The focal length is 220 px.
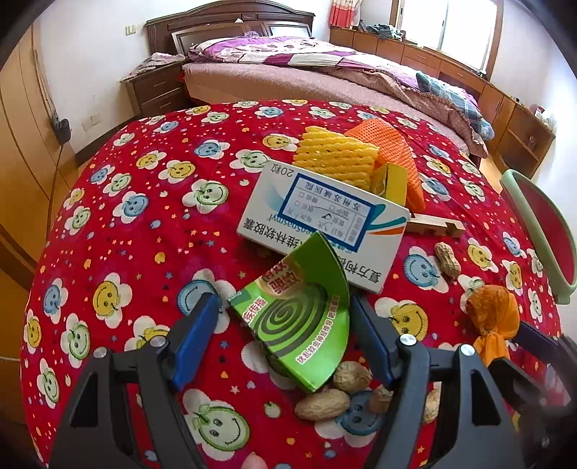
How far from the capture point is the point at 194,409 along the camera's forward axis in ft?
0.263

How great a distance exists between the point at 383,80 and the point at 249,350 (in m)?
0.962

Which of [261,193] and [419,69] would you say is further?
[419,69]

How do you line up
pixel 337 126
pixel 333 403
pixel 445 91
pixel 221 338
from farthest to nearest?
pixel 445 91, pixel 337 126, pixel 221 338, pixel 333 403

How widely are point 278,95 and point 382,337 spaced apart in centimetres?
103.7

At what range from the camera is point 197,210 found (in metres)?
0.157

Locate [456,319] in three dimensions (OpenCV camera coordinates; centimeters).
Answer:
(11.3, 5.4, 10.8)

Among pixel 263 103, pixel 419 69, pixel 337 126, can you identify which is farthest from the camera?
pixel 419 69

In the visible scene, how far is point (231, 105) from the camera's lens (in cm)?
28.2

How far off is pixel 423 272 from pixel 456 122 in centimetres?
74.8

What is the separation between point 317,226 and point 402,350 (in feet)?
0.244

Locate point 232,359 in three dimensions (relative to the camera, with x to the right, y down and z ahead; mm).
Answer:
(-27, 61, 98)

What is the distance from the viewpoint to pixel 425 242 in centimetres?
14.5

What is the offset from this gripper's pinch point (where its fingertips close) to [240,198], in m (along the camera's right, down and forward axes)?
(-0.034, -0.065, 0.034)

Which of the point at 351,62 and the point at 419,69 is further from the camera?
the point at 419,69

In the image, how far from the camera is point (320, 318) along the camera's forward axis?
0.102m

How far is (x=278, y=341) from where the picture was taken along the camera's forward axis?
9.4 cm

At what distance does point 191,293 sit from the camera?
0.390 ft

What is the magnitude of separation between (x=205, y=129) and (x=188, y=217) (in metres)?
0.147

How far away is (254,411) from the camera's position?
3.25 inches

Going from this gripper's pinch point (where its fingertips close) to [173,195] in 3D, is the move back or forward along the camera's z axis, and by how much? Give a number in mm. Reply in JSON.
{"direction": "forward", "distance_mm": 37}

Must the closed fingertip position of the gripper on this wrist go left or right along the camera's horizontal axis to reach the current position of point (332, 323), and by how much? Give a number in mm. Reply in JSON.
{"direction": "right", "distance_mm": 23}

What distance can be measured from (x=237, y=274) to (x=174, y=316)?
0.152 feet

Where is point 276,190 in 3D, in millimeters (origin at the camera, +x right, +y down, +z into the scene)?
(-6, -27, 124)

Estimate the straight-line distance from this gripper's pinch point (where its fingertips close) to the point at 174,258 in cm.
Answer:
7.6

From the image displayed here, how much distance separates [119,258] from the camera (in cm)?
12.9

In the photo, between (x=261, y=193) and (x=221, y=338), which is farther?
(x=261, y=193)
